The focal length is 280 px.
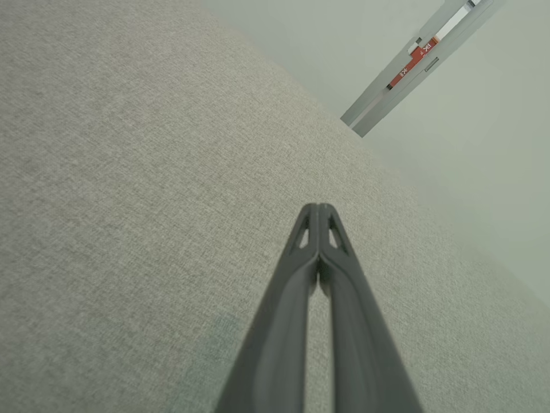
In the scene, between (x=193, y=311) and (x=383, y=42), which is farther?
(x=383, y=42)

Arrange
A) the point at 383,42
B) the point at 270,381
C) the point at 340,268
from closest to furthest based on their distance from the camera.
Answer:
the point at 270,381, the point at 340,268, the point at 383,42

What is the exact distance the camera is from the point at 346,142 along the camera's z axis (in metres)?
0.351

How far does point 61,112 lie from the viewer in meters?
0.175

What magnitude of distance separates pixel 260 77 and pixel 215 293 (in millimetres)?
263

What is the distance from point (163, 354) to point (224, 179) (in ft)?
0.374

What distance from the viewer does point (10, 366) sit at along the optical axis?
0.372 feet

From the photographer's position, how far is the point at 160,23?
284 mm

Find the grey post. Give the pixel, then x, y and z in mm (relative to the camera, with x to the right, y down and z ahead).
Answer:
(373, 104), at (241, -250, 643)

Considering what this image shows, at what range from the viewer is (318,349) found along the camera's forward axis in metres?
0.173

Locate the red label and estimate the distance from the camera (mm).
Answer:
(416, 57), 548 mm

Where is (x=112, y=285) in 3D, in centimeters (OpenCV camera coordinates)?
(-7.7, 3.7, 14.1)

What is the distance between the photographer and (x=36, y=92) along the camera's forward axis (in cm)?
17.4

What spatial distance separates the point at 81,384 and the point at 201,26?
35.0cm

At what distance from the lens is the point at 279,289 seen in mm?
69

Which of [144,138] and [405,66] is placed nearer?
[144,138]

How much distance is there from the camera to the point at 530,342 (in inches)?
12.73

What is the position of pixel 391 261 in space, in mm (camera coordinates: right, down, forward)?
(110, 52, 253)

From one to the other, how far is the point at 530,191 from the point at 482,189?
0.380 ft
